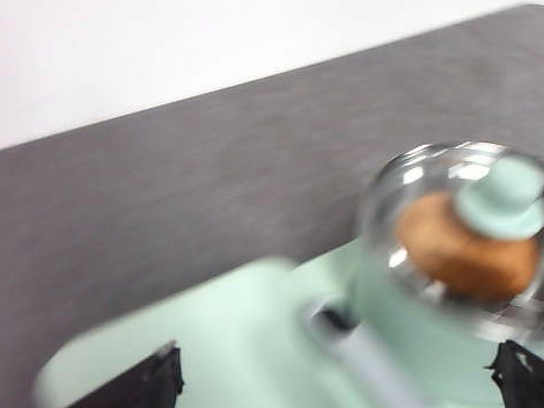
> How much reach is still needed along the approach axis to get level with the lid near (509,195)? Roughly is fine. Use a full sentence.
Only counting the approach direction, the lid near (509,195) is forward of the fingertip plane by 18 centimetres.
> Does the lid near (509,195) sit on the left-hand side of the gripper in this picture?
no
